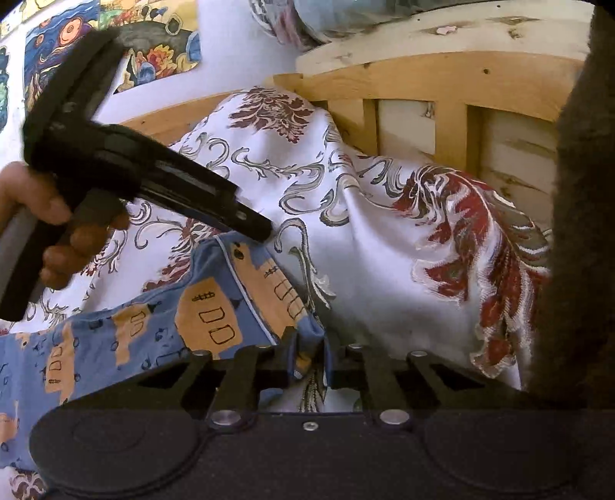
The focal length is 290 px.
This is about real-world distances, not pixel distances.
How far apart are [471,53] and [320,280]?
0.240 metres

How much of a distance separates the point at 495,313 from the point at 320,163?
0.918ft

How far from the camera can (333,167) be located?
24.8 centimetres

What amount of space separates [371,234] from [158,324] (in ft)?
0.608

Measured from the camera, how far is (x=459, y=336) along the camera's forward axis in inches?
3.41

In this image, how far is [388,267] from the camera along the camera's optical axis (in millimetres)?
117

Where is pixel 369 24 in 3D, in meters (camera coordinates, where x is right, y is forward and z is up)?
(0.082, 0.294, 0.342)

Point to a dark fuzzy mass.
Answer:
(577, 231)

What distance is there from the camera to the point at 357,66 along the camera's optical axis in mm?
337

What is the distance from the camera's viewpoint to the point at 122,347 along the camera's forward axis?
0.200m

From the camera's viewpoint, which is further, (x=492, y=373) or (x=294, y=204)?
(x=294, y=204)

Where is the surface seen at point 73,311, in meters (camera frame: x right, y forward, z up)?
(-0.286, 0.253, -0.056)

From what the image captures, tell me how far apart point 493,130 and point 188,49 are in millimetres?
706

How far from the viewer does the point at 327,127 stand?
384mm

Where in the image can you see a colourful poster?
[58,39]

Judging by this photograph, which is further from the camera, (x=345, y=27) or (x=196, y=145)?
(x=196, y=145)

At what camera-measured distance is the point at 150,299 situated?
236 mm

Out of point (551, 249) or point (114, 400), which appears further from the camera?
point (551, 249)

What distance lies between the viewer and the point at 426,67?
0.230m
